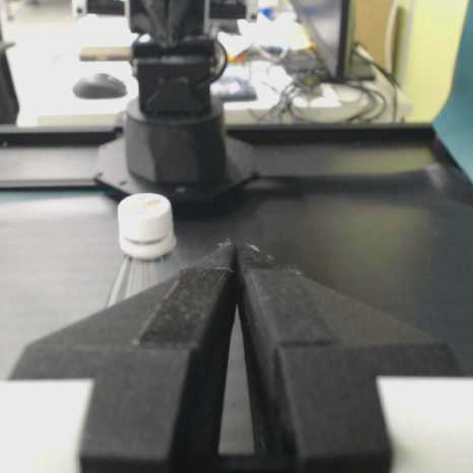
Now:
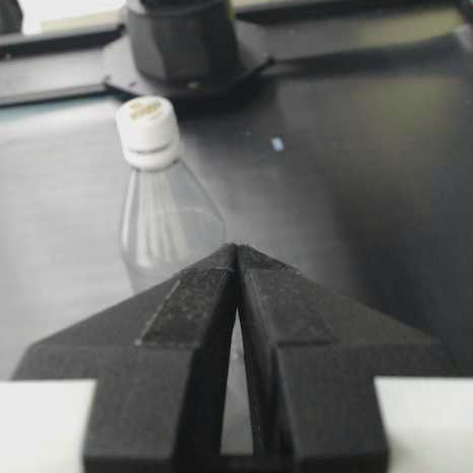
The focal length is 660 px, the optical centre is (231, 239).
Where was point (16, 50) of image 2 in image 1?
[14, 139]
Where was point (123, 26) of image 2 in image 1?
[120, 130]
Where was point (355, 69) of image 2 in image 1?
[333, 192]
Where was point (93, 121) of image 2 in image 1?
[81, 212]
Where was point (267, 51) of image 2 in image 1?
[252, 167]
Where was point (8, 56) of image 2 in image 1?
[5, 144]
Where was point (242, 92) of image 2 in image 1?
[225, 202]
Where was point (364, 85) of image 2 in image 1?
[340, 208]
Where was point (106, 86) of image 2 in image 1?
[97, 182]
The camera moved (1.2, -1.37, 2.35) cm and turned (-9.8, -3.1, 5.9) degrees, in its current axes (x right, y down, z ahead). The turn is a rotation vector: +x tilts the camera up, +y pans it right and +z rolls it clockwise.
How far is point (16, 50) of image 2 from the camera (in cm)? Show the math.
In image 1: (14, 139)
Lens distortion: small
Without the rotation = (14, 139) rotated by (9.8, 3.1, -5.9) degrees = (30, 44)
Shift in x = 30 − 16 = 14 px
Pixels from centre = 30 − 231 = -201 px
Depth = (focal length × move right − pixels from centre × move ahead) / shift = (660 × 1.2 − (-201) × 2.35) / 14 = (792 − (-472.35)) / 14 = 1264.35 / 14 = 90.3 cm
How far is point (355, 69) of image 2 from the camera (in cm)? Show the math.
In image 1: (333, 192)
Lens distortion: small
Without the rotation = (333, 192) rotated by (9.8, 3.1, -5.9) degrees = (362, 62)
Shift in x = 362 − 355 = 7 px, too small to triangulate
Depth by eye ≈ 78.7 cm
